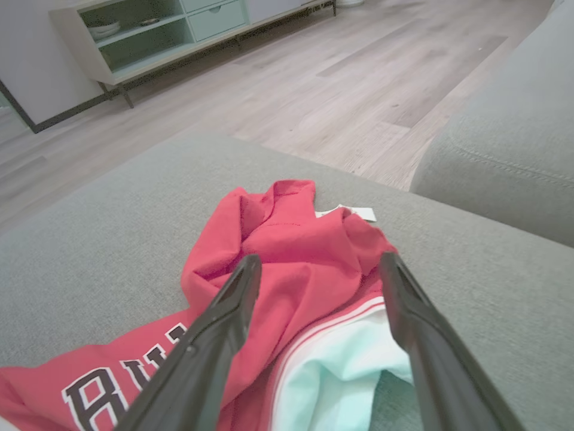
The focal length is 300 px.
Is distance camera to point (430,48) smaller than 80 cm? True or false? false
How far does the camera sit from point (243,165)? Depth: 40.1 cm.
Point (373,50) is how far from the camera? Looks like 181.9 cm.
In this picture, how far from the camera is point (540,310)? 17.3 cm from the camera.
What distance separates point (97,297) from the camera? About 26.6 cm from the camera.
